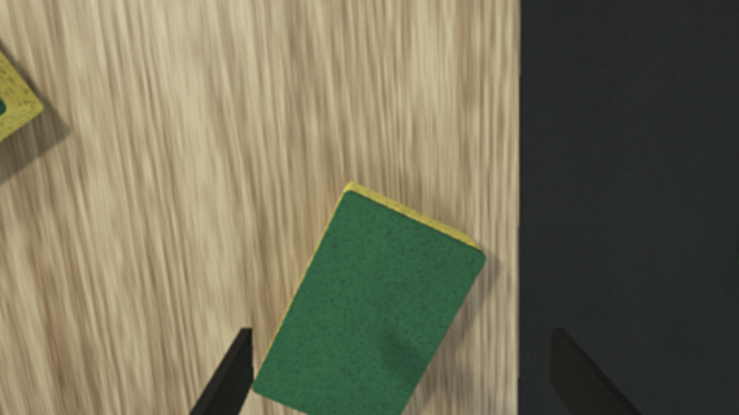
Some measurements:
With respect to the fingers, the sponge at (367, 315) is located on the left.
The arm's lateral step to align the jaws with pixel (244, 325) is 3 inches left.
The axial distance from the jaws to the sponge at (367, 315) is 3 inches.
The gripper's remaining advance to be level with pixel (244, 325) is 4 inches.
